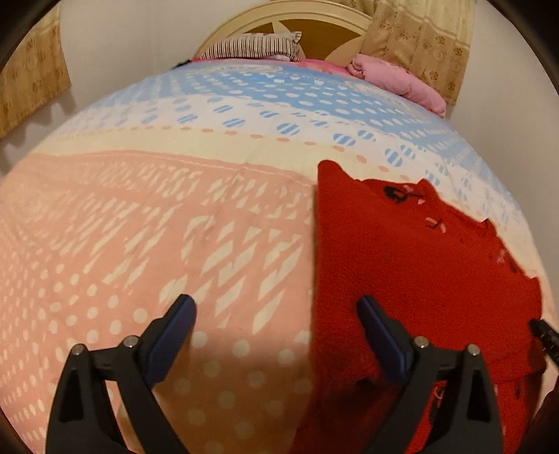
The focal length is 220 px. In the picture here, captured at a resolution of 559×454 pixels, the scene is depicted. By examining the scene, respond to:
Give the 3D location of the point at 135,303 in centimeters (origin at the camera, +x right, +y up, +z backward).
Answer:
(-8.4, -4.0, -10.7)

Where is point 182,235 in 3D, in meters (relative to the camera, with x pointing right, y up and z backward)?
(-0.063, 0.003, -0.140)

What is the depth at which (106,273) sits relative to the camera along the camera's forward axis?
0.12 meters

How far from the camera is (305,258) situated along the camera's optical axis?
13.6 cm

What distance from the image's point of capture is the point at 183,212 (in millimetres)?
153

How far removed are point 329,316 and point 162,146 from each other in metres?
0.24

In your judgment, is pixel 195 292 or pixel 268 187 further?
pixel 268 187

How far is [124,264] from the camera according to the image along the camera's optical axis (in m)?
0.12

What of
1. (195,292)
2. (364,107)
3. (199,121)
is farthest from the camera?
(364,107)

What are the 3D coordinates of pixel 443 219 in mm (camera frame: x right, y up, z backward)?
(188, 22, -179)

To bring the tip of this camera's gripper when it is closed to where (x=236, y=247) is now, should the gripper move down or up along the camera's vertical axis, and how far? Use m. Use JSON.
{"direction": "up", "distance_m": 0.029}

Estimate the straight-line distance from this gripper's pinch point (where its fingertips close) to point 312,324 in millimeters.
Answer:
33

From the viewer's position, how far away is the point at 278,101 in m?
0.34

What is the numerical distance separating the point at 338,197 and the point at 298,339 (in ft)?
0.31

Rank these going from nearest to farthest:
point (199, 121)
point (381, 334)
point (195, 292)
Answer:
point (381, 334) → point (195, 292) → point (199, 121)

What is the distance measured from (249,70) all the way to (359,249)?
78.7cm

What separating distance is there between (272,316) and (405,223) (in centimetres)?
13.3

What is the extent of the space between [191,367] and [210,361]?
10 mm

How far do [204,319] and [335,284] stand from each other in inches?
2.94

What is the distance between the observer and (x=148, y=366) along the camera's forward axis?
0.190 feet

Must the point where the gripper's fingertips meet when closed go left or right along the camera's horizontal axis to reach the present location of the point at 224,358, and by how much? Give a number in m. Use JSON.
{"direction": "left", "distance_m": 0.024}

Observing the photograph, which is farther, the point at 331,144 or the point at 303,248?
the point at 331,144

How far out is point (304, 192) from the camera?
0.18 m

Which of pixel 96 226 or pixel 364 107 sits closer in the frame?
pixel 96 226

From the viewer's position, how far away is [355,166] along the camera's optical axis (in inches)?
8.41

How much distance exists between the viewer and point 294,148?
22.0cm

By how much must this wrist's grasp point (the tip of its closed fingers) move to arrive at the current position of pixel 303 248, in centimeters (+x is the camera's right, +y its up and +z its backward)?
(2.1, 2.8, -1.1)
